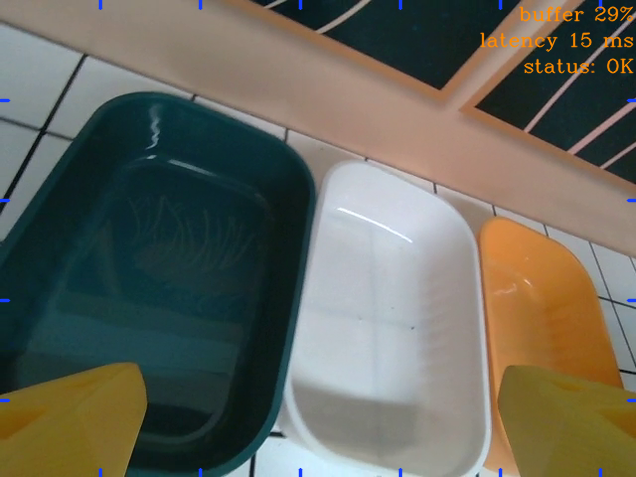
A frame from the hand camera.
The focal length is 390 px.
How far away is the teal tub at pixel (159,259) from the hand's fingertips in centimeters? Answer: About 23.7 cm.
